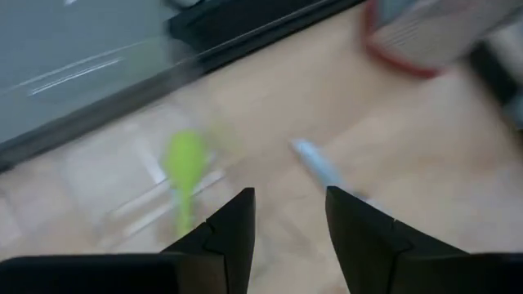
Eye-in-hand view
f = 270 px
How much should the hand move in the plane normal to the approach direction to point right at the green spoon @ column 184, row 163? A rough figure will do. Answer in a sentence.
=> The alignment correction needed for the green spoon @ column 184, row 163 in the tool frame is 10 cm to the left and 6 cm down.
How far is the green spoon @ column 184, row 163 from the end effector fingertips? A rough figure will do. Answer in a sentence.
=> Distance from the claw tips to the green spoon @ column 184, row 163 is estimated at 21 cm.
